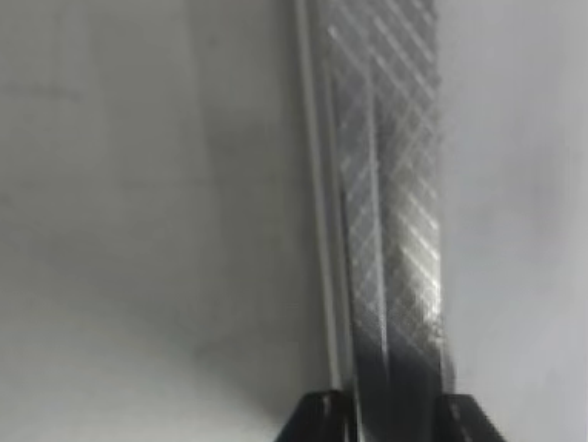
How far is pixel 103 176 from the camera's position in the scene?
10.7 cm

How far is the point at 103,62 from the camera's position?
0.103 m

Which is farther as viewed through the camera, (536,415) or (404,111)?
(536,415)

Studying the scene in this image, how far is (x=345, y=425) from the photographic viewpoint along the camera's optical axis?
0.392 ft

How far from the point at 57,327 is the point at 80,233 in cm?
1.4

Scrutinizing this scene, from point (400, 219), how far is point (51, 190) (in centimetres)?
4.9

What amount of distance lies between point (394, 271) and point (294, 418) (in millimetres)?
26

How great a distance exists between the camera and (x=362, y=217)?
0.355ft

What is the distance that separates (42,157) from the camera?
106mm

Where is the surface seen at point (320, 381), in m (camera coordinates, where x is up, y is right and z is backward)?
(-0.027, 0.004, -0.124)

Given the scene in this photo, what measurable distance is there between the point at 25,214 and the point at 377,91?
50mm

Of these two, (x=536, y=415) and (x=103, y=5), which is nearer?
(x=103, y=5)

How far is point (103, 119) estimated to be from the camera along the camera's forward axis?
0.346ft

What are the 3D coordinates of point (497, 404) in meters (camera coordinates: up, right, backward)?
(-0.035, 0.039, -0.140)

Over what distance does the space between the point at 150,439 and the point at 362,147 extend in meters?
0.057

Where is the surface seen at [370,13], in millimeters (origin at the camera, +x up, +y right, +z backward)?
(27, 10, -101)

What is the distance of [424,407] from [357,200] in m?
0.038

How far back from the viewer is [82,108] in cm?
10.5

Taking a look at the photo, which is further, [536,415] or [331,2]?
[536,415]

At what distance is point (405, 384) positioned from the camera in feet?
0.388

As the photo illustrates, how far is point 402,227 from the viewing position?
111mm
